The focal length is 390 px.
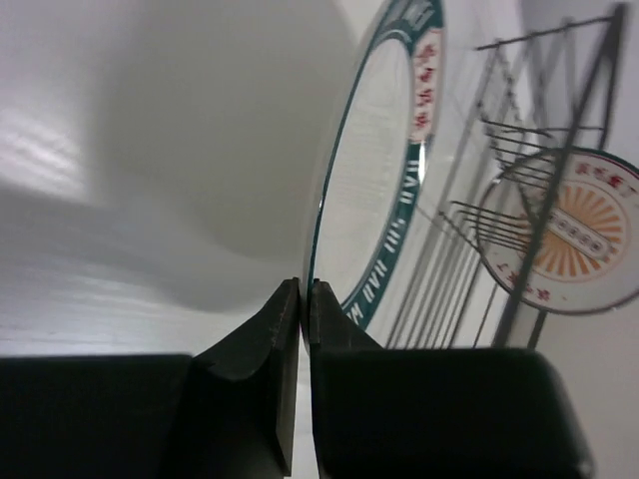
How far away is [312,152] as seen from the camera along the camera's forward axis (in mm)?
225

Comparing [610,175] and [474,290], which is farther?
[474,290]

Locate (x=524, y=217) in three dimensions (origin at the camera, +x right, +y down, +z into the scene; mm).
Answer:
(246, -28, 474)

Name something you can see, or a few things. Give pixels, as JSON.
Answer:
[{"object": "lettered band", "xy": [407, 190]}]

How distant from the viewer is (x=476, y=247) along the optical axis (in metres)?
0.50

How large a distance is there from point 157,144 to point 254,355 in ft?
0.36

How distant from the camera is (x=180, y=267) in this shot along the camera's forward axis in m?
0.18

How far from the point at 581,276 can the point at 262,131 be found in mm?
420

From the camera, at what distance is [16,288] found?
0.13 metres

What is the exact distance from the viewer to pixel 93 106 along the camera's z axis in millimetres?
134

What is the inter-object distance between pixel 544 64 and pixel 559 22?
0.07 metres

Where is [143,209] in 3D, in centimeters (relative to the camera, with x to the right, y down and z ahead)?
(-7.3, -1.2, 15.7)

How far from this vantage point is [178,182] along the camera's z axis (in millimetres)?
165

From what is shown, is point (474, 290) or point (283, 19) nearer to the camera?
point (283, 19)

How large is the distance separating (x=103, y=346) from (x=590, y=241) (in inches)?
19.32

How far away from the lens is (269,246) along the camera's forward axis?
219 mm

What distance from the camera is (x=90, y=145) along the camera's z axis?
13.6cm

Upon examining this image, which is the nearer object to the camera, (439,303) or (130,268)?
(130,268)
